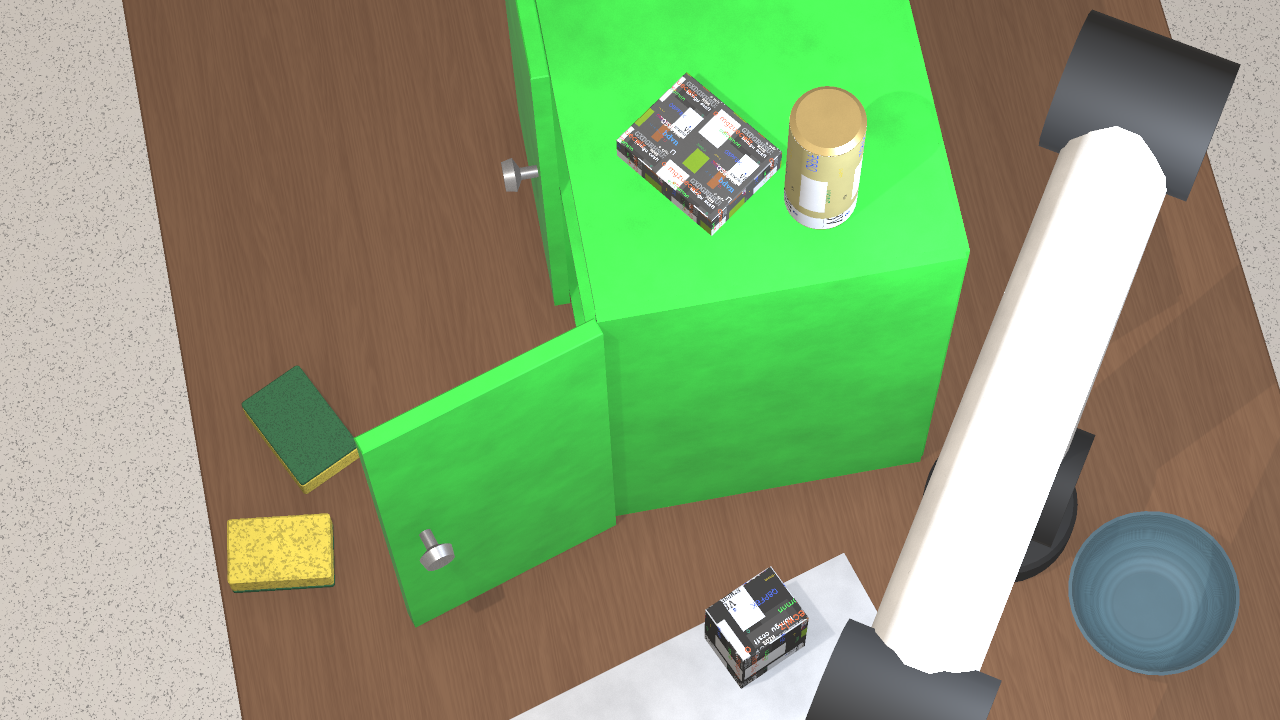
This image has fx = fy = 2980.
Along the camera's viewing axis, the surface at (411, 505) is 2.24m out.
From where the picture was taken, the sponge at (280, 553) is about 2.51m away.
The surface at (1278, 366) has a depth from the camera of 3.34m.
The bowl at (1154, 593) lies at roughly 2.52m from the camera.
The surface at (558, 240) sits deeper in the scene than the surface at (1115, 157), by 0.50m.
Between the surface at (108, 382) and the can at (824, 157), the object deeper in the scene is the surface at (108, 382).
